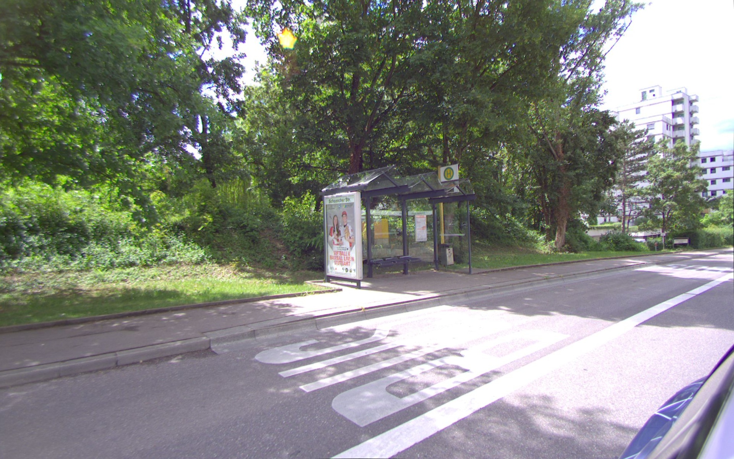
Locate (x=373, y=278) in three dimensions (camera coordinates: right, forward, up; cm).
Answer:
(32, 1055, -143)

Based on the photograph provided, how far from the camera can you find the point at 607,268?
45.9 feet

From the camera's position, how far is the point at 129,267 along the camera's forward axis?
1032 cm

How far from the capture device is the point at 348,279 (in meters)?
9.25

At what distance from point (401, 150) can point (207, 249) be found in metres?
8.28

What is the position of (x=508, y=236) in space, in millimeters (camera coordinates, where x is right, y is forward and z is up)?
(9245, 23935, -685)

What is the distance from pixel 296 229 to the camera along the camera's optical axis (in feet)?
44.4

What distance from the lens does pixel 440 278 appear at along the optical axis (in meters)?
10.4

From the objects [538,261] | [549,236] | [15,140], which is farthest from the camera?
[549,236]

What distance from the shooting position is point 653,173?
33.9 metres

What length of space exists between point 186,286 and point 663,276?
48.4 feet

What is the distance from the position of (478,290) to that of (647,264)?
1316 cm

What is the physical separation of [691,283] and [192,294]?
1342cm

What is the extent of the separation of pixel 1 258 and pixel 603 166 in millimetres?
27354

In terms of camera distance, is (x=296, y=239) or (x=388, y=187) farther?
(x=296, y=239)

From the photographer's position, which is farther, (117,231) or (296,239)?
(296,239)

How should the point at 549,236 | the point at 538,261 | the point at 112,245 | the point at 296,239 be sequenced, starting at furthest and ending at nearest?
1. the point at 549,236
2. the point at 538,261
3. the point at 296,239
4. the point at 112,245

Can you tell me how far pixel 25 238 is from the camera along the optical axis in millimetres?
10044

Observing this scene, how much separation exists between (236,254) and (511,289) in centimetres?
846

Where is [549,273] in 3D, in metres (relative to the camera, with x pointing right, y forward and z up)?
(5.88, 11.89, -1.45)

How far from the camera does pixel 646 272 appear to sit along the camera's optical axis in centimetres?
1380

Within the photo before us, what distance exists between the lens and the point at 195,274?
10739mm

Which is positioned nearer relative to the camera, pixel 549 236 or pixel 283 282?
pixel 283 282
